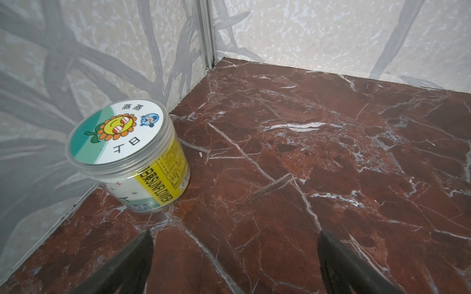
Question: In gripper terms, how much left/right and up/down until the tool tip points at the sunflower-labelled can located at [123, 147]? Reply in plain English.
Answer: Needs 87 millimetres to the left and 29 millimetres up to point at the sunflower-labelled can located at [123, 147].

Question: What forward distance along the tool axis separates the fingertips from the sunflower-labelled can located at [123, 147]? Tell me briefly.
Answer: Something like 53 millimetres.

Question: With depth held fixed, what translation aligns the gripper with the sunflower lid located at [120, 129]? Tell me briefly.
Answer: 98 millimetres to the left and 36 millimetres up, roughly.

Question: How far does the TCP still need to travel forward to reach the level of the sunflower lid located at [120, 129]? Tell me briefly.
Answer: Around 71 millimetres forward.

